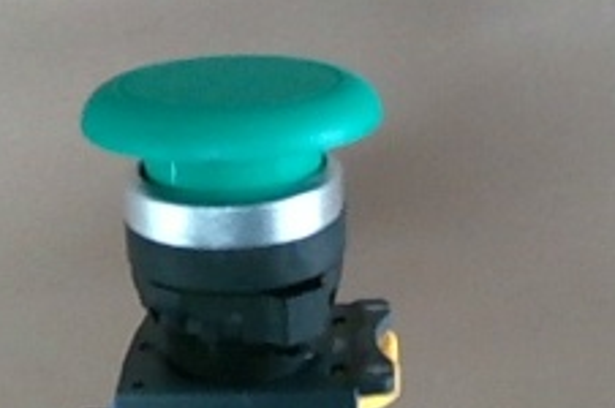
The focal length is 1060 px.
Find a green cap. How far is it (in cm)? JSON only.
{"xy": [232, 118], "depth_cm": 13.3}
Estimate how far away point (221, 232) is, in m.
0.133
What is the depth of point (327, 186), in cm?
13.8
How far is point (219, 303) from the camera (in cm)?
13.7
